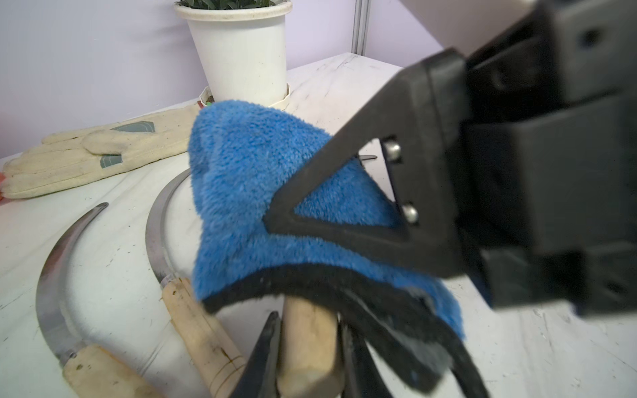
From the held sickle near (307, 346) to point (455, 13) it is 11.4 cm.
From point (119, 67) to point (95, 104) it is 7.2 cm.
From point (162, 155) to point (143, 44) it is 22.1 cm.
From point (304, 262) to point (290, 344) it is 2.9 cm.
Measured from the camera, point (95, 104) is 36.9 cm away.
Looking through the camera, the held sickle near (307, 346) is about 7.5 cm away.
In camera coordinates, point (455, 13) has a depth of 7.5 cm.
From the viewpoint of this photo, point (162, 155) is 30.4 cm away.
